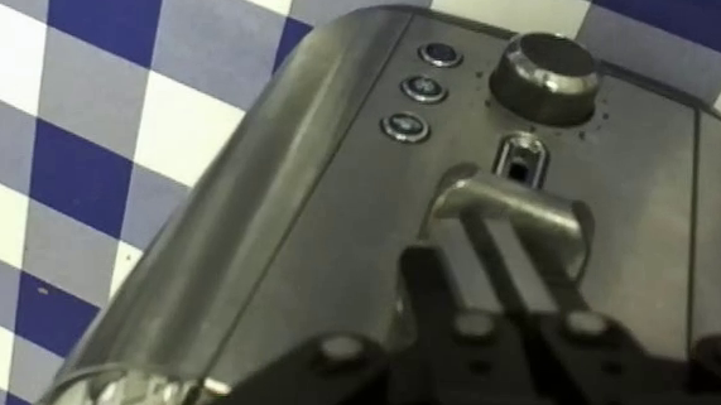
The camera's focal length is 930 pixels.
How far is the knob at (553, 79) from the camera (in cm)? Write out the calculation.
Actual span ≈ 2.6 cm
Opposite edges: (492, 70), (597, 87)
Span in the image = sqrt((597 - 492)^2 + (87 - 70)^2) = 106 px
Distance from the camera = focal length * actual span / span in the image = 930 * 2.6 / 106 = 22.8 cm
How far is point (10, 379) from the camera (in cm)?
45.7
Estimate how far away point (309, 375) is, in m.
0.11
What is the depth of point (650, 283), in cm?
19.7
